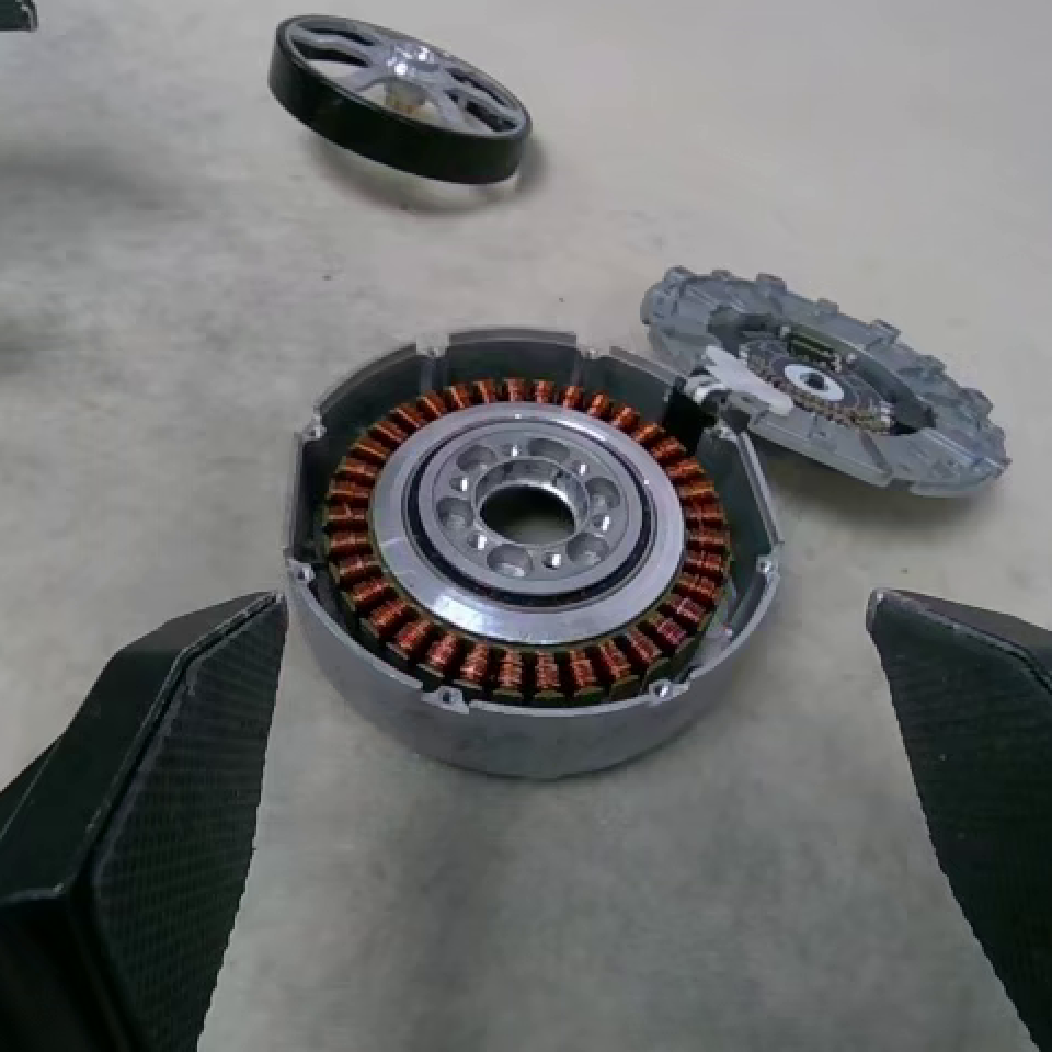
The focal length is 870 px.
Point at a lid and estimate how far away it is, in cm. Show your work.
Location: (820, 382)
Edges: (642, 303), (1007, 458)
Apparent span = sqrt((1007 - 642)^2 + (458 - 303)^2) = 397 px
Physical span ≈ 7.0 cm
Distance from the camera = focal length * physical span / apparent span = 870 * 7.0 / 397 = 15.3 cm
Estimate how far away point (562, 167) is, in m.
0.217
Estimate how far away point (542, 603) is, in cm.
12.0
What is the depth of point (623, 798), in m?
0.119
